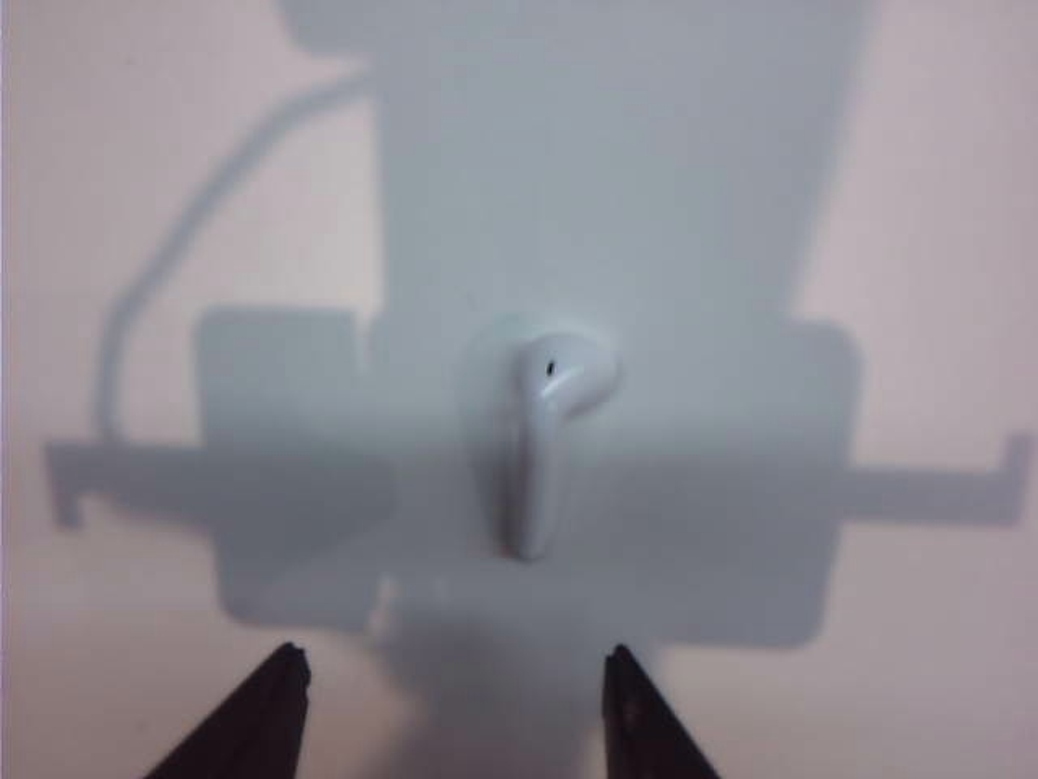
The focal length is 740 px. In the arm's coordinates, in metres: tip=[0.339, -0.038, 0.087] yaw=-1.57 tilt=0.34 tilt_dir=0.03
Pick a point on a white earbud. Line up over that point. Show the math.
White earbud: at (568, 372)
Going straight down, the gripper lands at: (489, 525)
Offset right in the image: about 0.015 m
Offset up in the image: about 0.031 m
Image right, in the arm's axes = (cos(yaw), sin(yaw)) = (cos(-1.57), sin(-1.57)) = (0.001, -1.000)
Image up, in the arm's axes = (-sin(yaw), cos(yaw)) = (1.000, 0.001)
Move = offset right * image right + offset up * image up = 0.015 * (0.001, -1.000) + 0.031 * (1.000, 0.001) = (0.031, -0.015) m
New position = tip + move = (0.339, -0.038) + (0.031, -0.015) = (0.370, -0.053) m
Length of the move = sqrt(0.031^2 + (-0.015)^2) = 0.034 m
Lined up before moving (within 0.02 m)? 0.034 >= 0.02, so no
